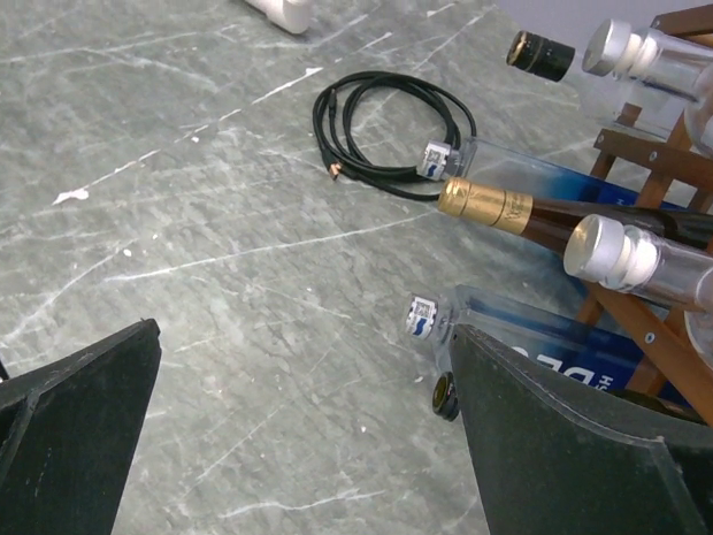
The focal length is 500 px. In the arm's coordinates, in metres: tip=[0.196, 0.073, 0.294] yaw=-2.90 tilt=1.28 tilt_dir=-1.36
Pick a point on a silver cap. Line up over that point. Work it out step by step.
Silver cap: at (597, 242)
Where the gripper would land: (276, 435)
Error right in the image ≈ 0.147 m
Error up in the image ≈ 0.068 m
Image right, in the arm's axes = (cos(yaw), sin(yaw)) = (cos(-2.90), sin(-2.90)) = (-0.971, -0.239)
Image up, in the arm's axes = (-sin(yaw), cos(yaw)) = (0.239, -0.971)
Move = error right × image right + error up × image up = 0.147 × (-0.971, -0.239) + 0.068 × (0.239, -0.971) = (-0.126, -0.101) m
Target = tip + move = (0.196, 0.073) + (-0.126, -0.101) = (0.070, -0.028) m
Distance to move = √((-0.126)² + (-0.101)²) = 0.161 m
Lined up already (within 0.02 m)? 0.161 ≥ 0.02, so no
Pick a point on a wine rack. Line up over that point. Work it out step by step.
Wine rack: at (661, 344)
Where the gripper would land: (276, 435)
Error right in the image ≈ 0.234 m
Error up in the image ≈ 0.040 m
Image right, in the arm's axes = (cos(yaw), sin(yaw)) = (cos(-2.90), sin(-2.90)) = (-0.971, -0.239)
Image up, in the arm's axes = (-sin(yaw), cos(yaw)) = (0.239, -0.971)
Move = error right × image right + error up × image up = 0.234 × (-0.971, -0.239) + 0.040 × (0.239, -0.971) = (-0.218, -0.095) m
Target = tip + move = (0.196, 0.073) + (-0.218, -0.095) = (-0.022, -0.022) m
Distance to move = √((-0.218)² + (-0.095)²) = 0.238 m
Lined up already (within 0.02 m)? 0.238 ≥ 0.02, so no
